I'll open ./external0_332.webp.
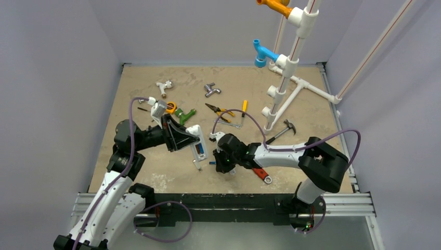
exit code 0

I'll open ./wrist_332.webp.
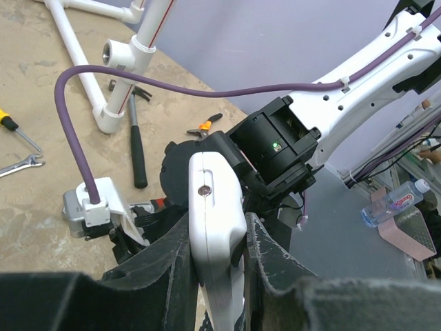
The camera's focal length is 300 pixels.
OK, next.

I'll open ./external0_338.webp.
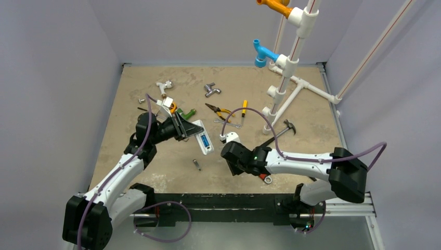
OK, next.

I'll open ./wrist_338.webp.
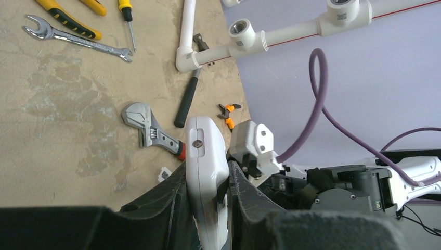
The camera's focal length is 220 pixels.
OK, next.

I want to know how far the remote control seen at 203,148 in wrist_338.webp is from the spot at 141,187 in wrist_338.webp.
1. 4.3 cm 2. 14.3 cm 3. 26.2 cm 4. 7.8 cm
3
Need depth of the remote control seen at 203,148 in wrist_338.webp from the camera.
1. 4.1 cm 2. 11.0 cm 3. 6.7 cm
2
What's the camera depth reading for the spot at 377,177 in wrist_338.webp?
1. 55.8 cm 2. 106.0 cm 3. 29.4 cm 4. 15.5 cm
3
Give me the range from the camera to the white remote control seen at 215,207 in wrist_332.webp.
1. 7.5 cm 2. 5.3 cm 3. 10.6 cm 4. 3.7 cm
3
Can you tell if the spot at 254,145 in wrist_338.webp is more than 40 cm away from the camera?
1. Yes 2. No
2
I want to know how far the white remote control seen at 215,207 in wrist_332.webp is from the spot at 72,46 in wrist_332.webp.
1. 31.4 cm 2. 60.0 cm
2
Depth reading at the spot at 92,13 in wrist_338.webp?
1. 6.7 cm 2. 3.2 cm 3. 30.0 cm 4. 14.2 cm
3
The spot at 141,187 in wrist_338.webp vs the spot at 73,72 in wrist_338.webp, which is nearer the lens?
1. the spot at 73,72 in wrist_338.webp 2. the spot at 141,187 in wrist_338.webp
1
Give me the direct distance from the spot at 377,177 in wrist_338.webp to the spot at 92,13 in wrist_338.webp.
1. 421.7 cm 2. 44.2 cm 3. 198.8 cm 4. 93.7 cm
2
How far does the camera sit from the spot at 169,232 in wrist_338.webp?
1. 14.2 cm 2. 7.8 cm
2
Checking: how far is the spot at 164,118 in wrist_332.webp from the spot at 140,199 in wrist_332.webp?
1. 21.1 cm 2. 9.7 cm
1
